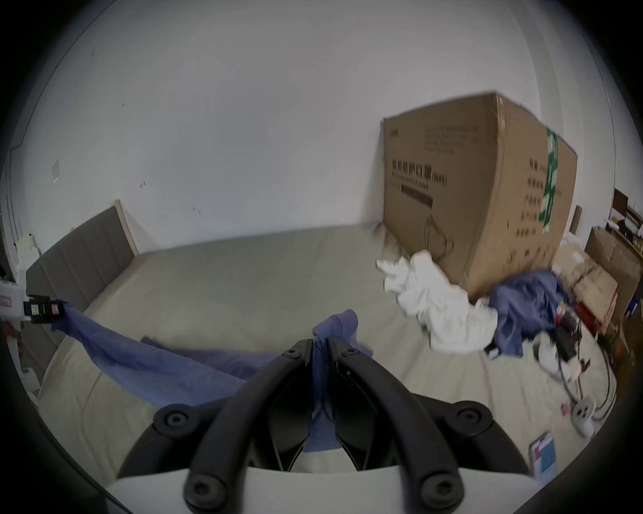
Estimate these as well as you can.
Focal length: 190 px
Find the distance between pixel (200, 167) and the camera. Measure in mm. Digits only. 733
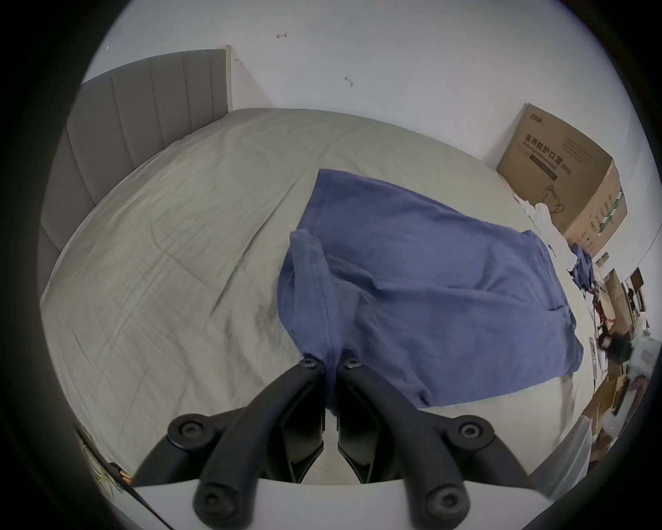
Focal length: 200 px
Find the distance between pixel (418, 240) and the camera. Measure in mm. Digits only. 250
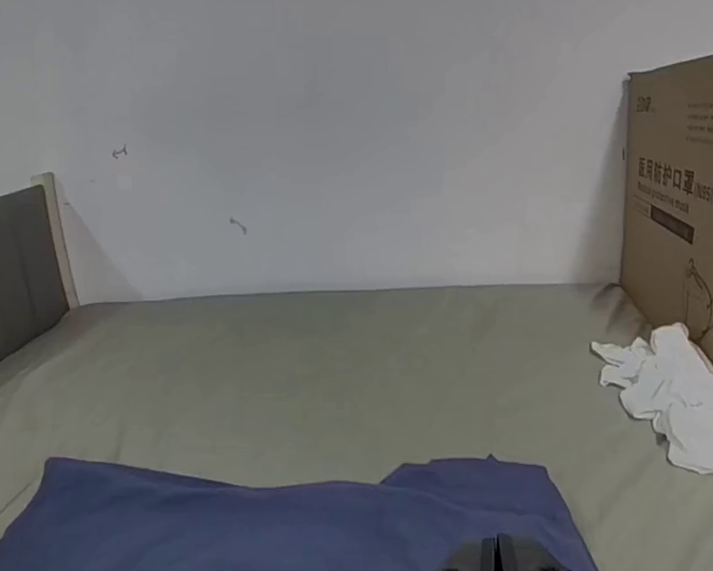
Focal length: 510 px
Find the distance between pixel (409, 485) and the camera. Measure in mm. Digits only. 488
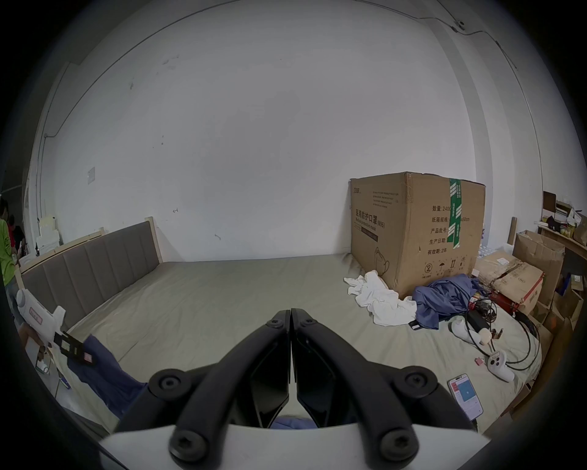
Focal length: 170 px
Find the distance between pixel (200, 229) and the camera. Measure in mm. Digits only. 1130
